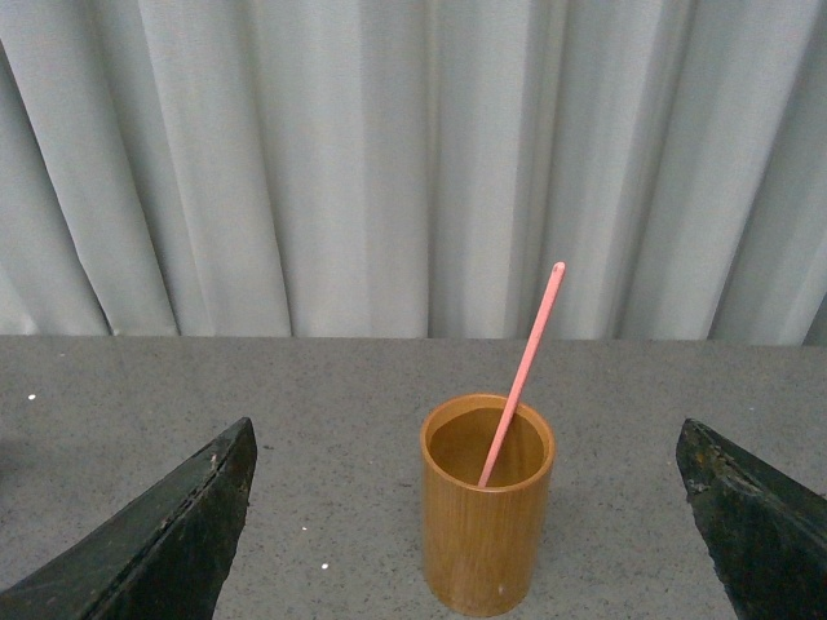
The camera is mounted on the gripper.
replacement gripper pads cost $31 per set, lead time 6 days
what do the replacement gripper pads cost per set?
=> $31 per set
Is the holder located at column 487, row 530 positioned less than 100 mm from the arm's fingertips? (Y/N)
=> N
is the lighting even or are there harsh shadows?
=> Even, soft lighting
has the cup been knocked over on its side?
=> No, it's upright
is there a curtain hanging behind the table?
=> Yes, a light grey curtain hangs across the background.
